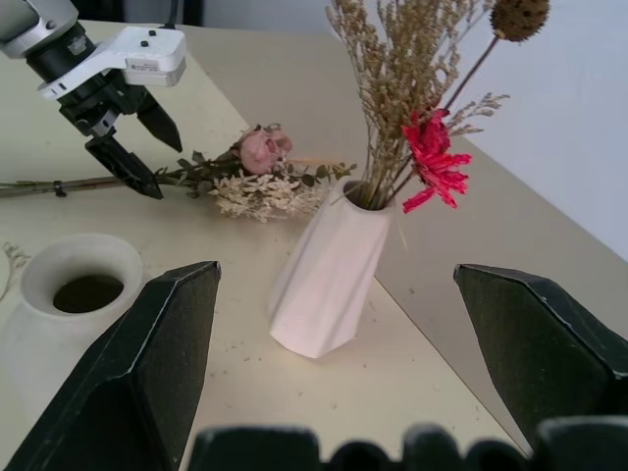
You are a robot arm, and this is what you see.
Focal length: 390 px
### Figure out whether the surface at x=51, y=186 or the surface at x=490, y=149 is nearer the camera. Use a full sentence.
Measured from the camera, the closer of the surface at x=490, y=149 and the surface at x=51, y=186 is the surface at x=51, y=186.

### Figure out whether the surface at x=244, y=378 or the surface at x=233, y=210 is nearer the camera. Use a full sentence.
Measured from the camera, the closer of the surface at x=233, y=210 and the surface at x=244, y=378 is the surface at x=244, y=378.

### In this picture, how far from the camera is the surface at x=381, y=355? Use a full sentence.
In this image, the depth of the surface at x=381, y=355 is roughly 34.7 centimetres.

### Estimate depth: the surface at x=40, y=204. Use a full sentence.
From the lens, the surface at x=40, y=204 is about 35.8 centimetres away.

### Is the surface at x=227, y=315 out past 20 centimetres from the camera?
yes

